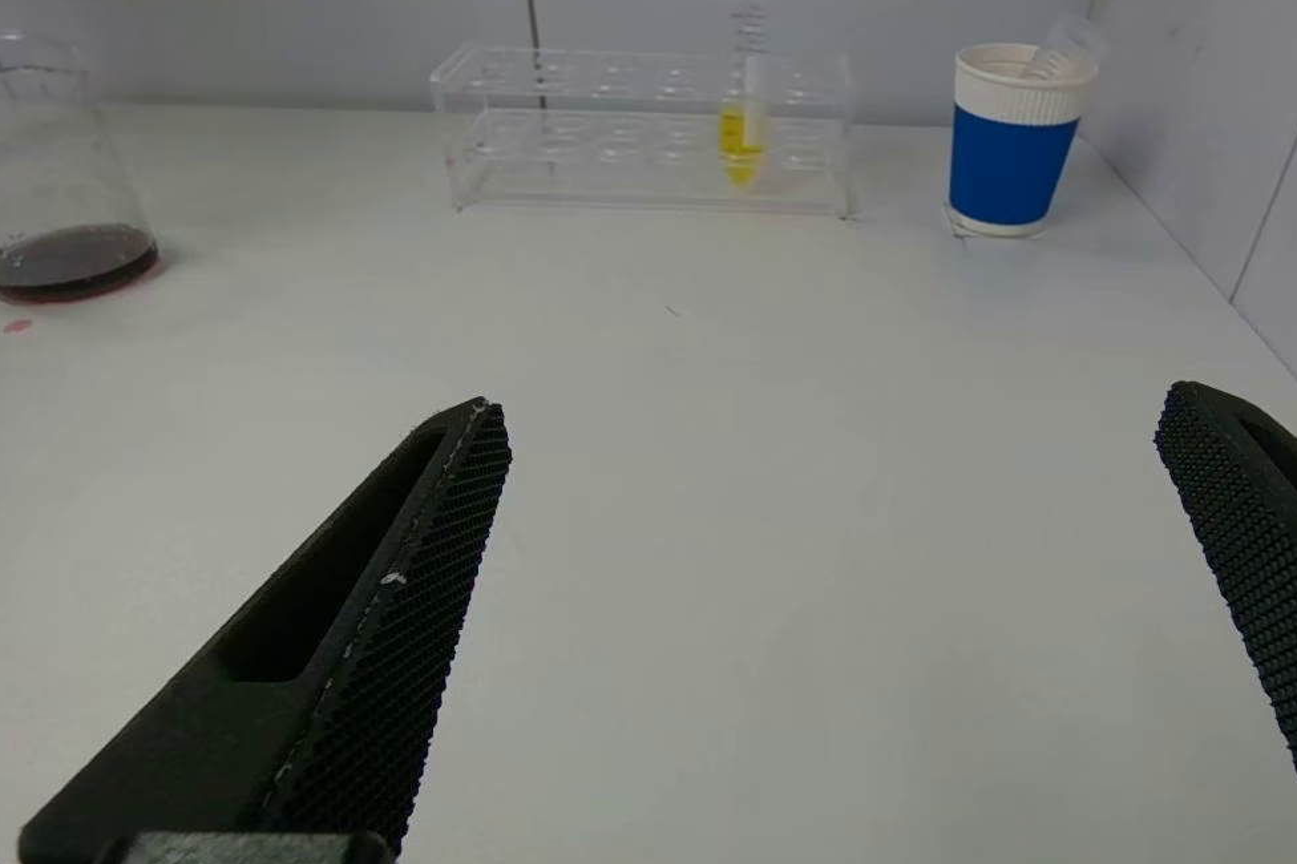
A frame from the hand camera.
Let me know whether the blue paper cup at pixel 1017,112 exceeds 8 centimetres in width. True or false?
False
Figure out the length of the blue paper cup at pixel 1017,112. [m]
0.110 metres
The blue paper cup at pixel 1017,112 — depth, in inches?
17.9 inches
